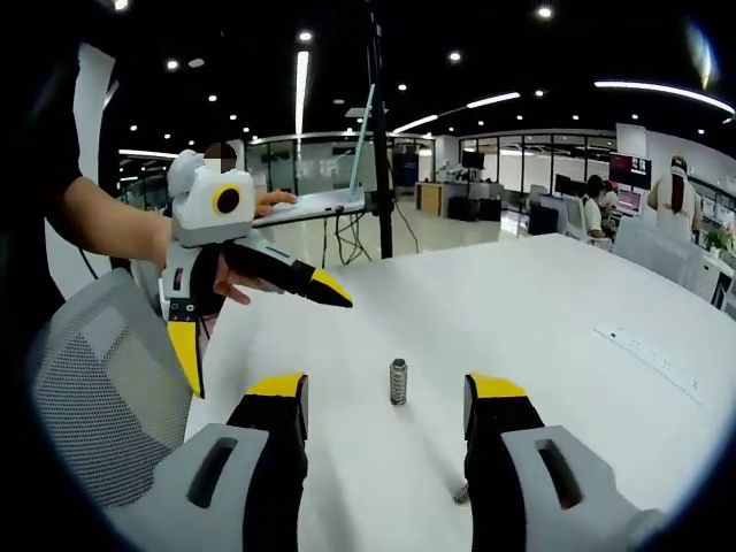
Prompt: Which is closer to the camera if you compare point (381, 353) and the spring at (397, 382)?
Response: The spring at (397, 382).

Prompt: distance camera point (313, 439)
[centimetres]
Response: ~17.7 cm.

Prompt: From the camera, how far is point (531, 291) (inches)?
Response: ~16.5 in.

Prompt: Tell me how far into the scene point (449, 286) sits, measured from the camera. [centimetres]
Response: ~46.1 cm.

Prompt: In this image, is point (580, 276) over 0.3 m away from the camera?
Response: Yep.

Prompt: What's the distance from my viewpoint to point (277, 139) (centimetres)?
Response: ~483.9 cm.

